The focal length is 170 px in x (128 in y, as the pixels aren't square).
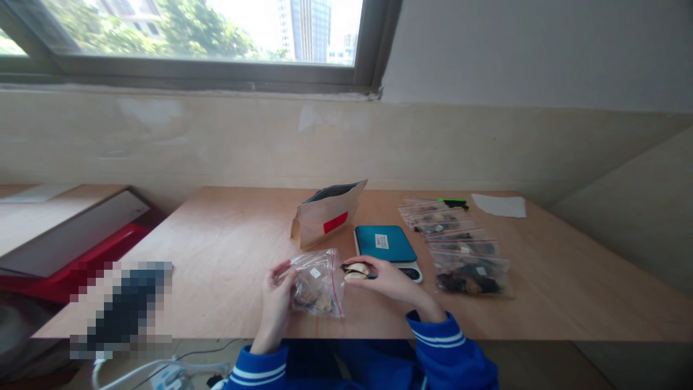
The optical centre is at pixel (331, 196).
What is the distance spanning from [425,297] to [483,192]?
629mm

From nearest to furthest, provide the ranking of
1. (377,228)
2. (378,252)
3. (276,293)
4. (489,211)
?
(276,293) → (378,252) → (377,228) → (489,211)

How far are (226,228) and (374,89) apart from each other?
24.28 inches

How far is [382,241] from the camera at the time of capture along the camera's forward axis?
16.92 inches

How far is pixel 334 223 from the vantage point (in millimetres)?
375

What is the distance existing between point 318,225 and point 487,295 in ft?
1.258

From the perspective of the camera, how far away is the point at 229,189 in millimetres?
651

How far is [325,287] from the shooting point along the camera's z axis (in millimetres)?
331

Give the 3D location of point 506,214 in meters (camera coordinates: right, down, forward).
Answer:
(0.581, 0.080, 0.573)

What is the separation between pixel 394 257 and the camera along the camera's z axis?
391mm

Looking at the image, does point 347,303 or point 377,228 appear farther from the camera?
point 377,228

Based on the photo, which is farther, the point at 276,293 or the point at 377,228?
the point at 377,228

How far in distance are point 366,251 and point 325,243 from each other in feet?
0.359

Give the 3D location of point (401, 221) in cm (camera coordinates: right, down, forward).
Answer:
(21.4, 10.3, 52.3)

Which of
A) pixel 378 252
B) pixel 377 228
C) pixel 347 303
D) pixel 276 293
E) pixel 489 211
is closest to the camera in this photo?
pixel 276 293

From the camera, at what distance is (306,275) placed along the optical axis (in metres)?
0.351

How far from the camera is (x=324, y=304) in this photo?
0.319m

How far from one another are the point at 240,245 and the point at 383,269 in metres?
0.350

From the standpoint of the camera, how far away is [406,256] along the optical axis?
39.5 centimetres

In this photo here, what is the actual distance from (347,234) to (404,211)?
200mm

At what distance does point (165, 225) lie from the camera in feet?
1.587

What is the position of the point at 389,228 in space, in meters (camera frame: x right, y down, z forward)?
(0.159, 0.118, 0.469)
